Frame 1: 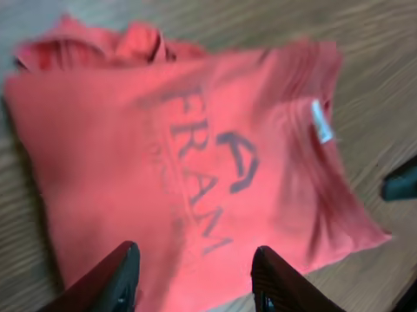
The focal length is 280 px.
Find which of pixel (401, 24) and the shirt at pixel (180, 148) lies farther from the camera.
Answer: Pixel (401, 24), I'd say.
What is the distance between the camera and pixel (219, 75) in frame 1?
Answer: It's about 19.3cm away.
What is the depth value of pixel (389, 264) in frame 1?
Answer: Close to 36.3cm.
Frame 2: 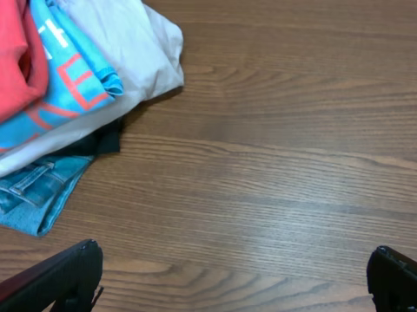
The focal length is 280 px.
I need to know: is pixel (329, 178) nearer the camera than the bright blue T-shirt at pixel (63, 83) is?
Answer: no
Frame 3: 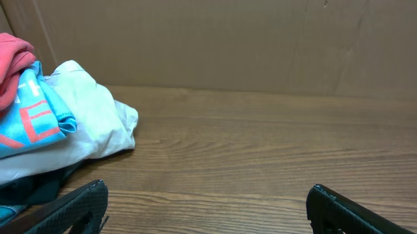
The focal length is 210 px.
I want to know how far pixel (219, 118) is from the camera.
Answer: Roughly 48.0cm.
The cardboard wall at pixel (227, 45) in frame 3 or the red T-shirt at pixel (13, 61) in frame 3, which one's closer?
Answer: The red T-shirt is nearer.
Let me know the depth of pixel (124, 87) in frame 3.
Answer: I'd say 61.2cm.
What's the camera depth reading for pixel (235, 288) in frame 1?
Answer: About 19.4cm.
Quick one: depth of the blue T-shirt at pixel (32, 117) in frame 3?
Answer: I'd estimate 23.8cm.
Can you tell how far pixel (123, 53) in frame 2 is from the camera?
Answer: Pixel (123, 53) in frame 2 sits about 34.9cm away.
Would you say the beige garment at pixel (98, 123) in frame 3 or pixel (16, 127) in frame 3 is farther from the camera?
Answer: The beige garment at pixel (98, 123) in frame 3 is more distant.
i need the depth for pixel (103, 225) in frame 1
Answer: Maybe 15.2cm.
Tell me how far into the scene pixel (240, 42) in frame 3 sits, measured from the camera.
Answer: 55.5cm.
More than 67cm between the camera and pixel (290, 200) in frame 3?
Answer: no
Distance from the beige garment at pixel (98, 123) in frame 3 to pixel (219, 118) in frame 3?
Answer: roughly 25.1cm
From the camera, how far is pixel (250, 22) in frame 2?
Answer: Approximately 45.3cm.
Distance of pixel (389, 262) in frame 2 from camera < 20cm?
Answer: yes
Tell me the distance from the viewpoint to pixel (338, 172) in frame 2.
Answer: That's 34.9cm.
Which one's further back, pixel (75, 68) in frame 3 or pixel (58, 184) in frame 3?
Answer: My answer is pixel (75, 68) in frame 3.
